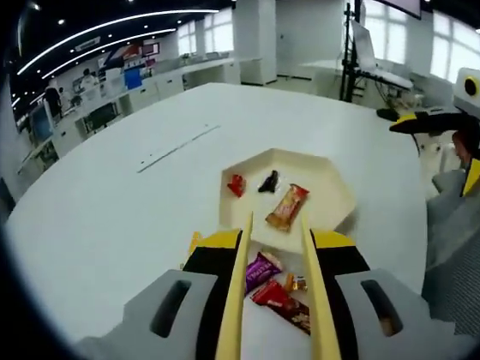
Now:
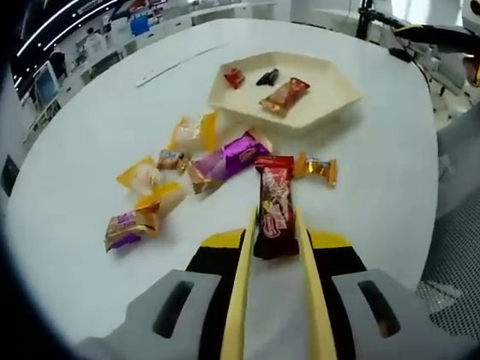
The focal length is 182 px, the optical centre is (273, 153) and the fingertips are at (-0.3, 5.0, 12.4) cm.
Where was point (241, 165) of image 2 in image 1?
[258, 283]
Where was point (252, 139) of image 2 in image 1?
[265, 262]
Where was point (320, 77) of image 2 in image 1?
[318, 177]
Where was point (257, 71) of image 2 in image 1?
[257, 173]
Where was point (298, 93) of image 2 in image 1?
[299, 202]
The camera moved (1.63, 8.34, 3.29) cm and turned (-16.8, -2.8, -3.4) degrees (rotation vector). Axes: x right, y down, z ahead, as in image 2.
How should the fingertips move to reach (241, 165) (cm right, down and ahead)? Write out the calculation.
In image 1: (258, 283)
Lens distortion: too large to triangulate
Depth ≈ 17.2 cm
Right of the camera = (x - centre x) × depth / focal length = (241 - 273) × 17.2 / 182 = -3.0 cm
Down from the camera = (y - centre y) × depth / focal length = (165 - 153) × 17.2 / 182 = 1.1 cm
From the fingertips = (right, down, depth) - fingertips = (-3.0, 1.1, 17.2) - (-0.3, 5.0, 12.4) = (-2.7, -3.9, 4.8) cm
Would closing now pinch that exact spot? no
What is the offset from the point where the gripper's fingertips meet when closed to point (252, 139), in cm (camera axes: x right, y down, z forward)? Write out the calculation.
In image 1: (265, 262)
Lens distortion: too large to triangulate
Depth ≈ 18.1 cm
Right of the camera = (x - centre x) × depth / focal length = (252 - 273) × 18.1 / 182 = -2.1 cm
Down from the camera = (y - centre y) × depth / focal length = (139 - 153) × 18.1 / 182 = -1.4 cm
From the fingertips = (right, down, depth) - fingertips = (-2.1, -1.4, 18.1) - (-0.3, 5.0, 12.4) = (-1.8, -6.4, 5.7) cm
Would closing now pinch that exact spot? no
